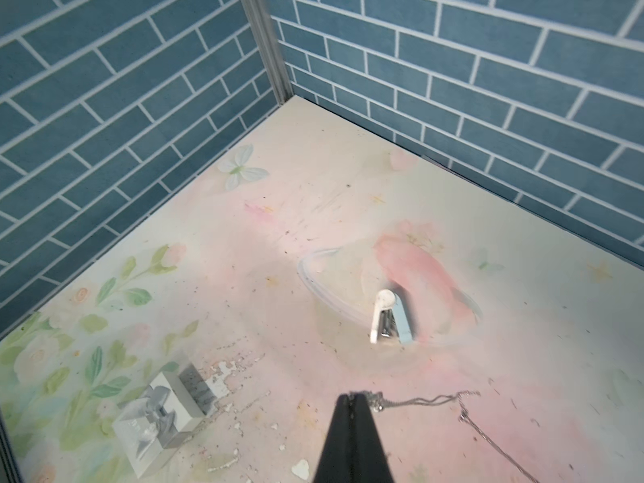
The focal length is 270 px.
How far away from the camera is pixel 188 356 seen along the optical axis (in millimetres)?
401

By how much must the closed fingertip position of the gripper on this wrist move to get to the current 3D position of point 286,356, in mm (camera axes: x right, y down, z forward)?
(-56, 94, 281)

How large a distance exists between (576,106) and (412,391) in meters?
0.372

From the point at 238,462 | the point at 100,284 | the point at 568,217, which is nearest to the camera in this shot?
the point at 238,462

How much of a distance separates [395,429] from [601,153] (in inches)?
15.77

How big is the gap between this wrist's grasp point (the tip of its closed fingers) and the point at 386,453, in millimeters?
280

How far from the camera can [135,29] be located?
1.522 ft

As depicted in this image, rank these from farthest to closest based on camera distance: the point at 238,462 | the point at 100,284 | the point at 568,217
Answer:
the point at 100,284 > the point at 568,217 > the point at 238,462

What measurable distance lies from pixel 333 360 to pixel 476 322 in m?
0.201

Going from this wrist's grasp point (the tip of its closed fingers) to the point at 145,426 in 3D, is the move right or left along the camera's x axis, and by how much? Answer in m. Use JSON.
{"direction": "left", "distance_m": 0.216}

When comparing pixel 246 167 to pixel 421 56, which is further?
pixel 246 167

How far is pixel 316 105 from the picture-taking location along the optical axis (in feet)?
2.055

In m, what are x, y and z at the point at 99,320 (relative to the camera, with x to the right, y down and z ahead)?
(-0.350, 0.117, 0.460)

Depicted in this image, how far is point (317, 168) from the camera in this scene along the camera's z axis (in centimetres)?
53.4

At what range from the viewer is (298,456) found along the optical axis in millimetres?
317

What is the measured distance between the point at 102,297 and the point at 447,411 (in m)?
0.549

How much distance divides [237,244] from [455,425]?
40.0cm

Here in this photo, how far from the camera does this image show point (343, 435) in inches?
2.84

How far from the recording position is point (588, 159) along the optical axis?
31.9 cm

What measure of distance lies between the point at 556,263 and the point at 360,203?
306 mm

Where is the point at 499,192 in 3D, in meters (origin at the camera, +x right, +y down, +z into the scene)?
(0.309, -0.079, 0.447)

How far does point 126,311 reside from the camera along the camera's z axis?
1.502 ft

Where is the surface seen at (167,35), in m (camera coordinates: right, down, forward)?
(-0.257, -0.324, 0.494)

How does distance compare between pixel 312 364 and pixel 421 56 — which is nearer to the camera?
pixel 312 364

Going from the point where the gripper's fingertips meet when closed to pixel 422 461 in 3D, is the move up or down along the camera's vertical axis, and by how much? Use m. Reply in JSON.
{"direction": "down", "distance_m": 0.178}

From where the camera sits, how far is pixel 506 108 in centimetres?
35.5

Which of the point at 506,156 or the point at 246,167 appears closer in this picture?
the point at 506,156
